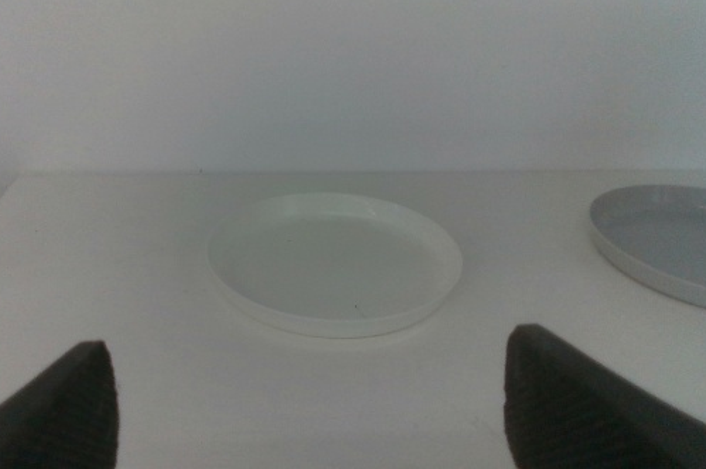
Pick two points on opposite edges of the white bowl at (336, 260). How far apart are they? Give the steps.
Physical size ≈ 18.2 cm
Opposite edges: (210, 265), (461, 265)
Apparent size = 461 − 210 = 251 px
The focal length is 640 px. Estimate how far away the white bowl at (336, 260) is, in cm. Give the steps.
Depth = focal length × physical size ÷ apparent size = 640 × 18.2 ÷ 251 = 46.4 cm
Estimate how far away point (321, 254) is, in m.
0.495
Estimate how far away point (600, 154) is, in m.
0.663
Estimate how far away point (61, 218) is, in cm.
55.7
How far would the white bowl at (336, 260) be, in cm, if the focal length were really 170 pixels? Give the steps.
Depth = focal length × physical size ÷ apparent size = 170 × 18.2 ÷ 251 = 12.3 cm
